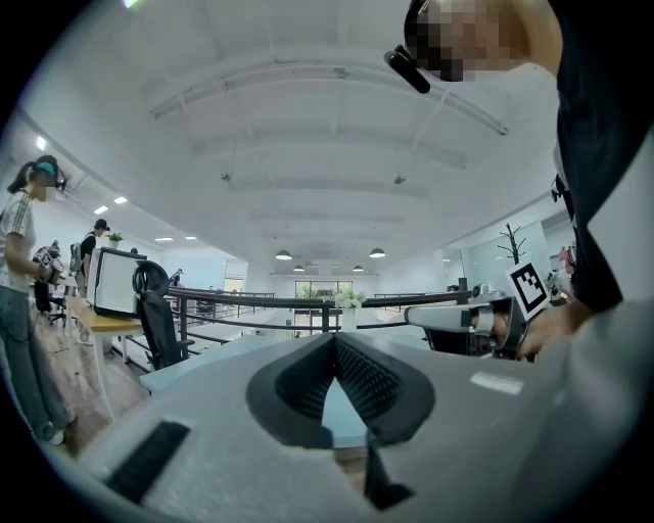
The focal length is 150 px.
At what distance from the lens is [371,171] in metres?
3.149

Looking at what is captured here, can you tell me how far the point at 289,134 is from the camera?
223.3 cm

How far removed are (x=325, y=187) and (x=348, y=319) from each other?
363.2 cm

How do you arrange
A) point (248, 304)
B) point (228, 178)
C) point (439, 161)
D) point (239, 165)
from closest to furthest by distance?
1. point (248, 304)
2. point (228, 178)
3. point (439, 161)
4. point (239, 165)

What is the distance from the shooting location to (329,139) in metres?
2.352

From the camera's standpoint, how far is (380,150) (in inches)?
99.45

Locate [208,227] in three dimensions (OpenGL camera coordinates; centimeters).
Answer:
(-300.7, 76.3, -316.1)

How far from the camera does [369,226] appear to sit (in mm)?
5446

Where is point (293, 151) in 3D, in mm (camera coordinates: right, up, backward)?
(-754, 2109, -2650)

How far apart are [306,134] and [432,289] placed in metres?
4.892

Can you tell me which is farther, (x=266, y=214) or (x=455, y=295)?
(x=266, y=214)

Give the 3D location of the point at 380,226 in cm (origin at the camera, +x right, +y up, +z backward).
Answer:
(176.9, 117.4, -542.8)

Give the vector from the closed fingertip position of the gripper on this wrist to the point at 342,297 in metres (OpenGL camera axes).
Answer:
(0.051, -0.162, -0.718)

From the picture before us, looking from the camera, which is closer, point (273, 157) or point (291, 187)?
point (273, 157)

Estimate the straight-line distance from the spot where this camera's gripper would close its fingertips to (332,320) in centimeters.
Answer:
833.7

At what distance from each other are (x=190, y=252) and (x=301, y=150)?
5.500 m

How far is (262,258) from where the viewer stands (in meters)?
6.372

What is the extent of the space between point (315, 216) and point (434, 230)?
360.1 centimetres

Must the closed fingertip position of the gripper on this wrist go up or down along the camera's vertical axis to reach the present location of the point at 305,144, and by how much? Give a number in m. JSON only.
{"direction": "up", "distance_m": 2.134}

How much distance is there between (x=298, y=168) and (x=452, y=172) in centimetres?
352.6

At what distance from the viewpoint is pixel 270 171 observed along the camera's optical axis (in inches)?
122.10

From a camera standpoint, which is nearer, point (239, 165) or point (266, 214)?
point (239, 165)

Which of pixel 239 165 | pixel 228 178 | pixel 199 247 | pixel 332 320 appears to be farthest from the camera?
pixel 332 320

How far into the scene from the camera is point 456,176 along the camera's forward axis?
2798mm

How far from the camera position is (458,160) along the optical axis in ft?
7.840

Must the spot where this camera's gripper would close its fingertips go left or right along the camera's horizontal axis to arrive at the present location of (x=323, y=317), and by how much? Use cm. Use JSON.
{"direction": "left", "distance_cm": 7.9}

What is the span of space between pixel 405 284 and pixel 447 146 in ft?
14.444
